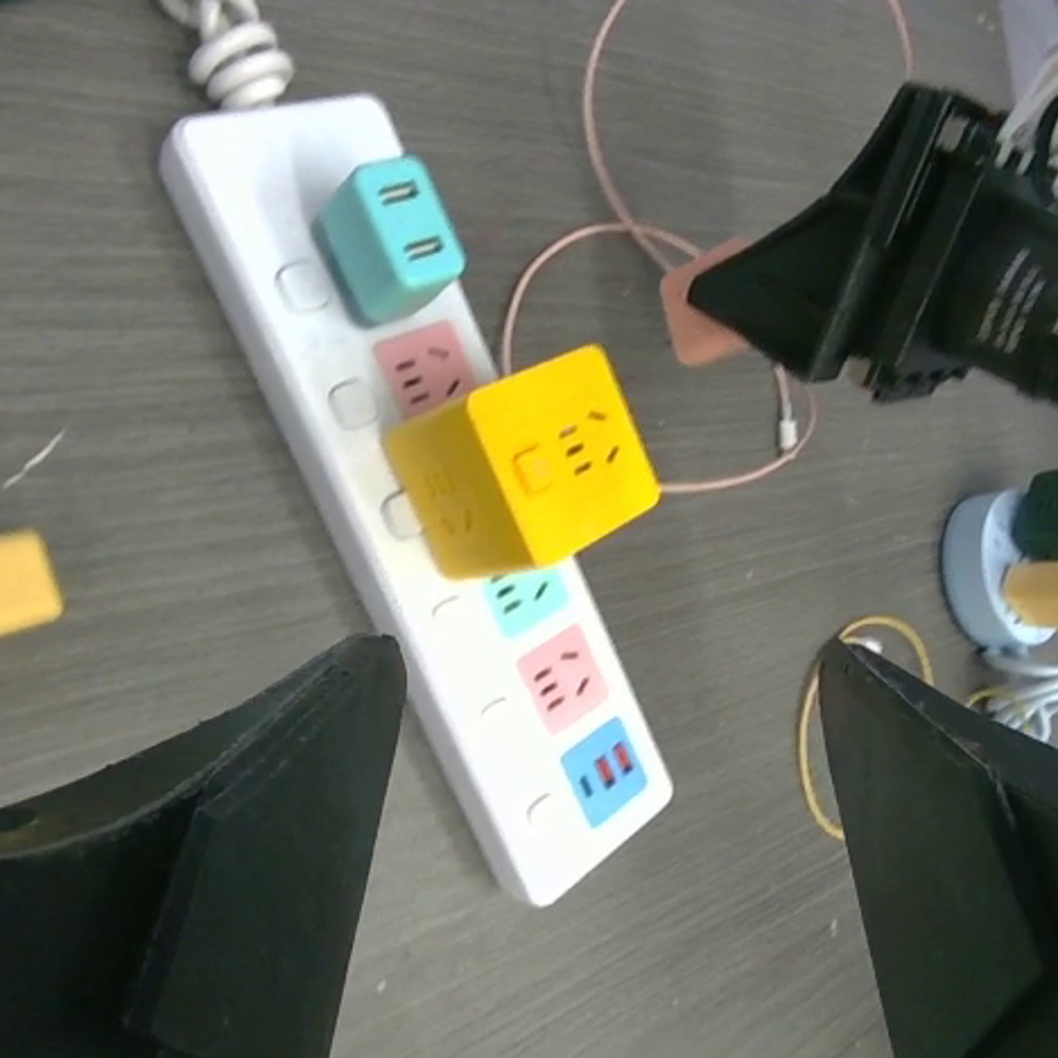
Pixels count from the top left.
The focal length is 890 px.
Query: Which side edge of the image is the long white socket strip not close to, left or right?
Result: right
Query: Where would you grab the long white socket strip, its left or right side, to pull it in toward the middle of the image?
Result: right
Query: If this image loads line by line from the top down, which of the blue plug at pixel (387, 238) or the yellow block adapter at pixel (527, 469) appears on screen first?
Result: the blue plug
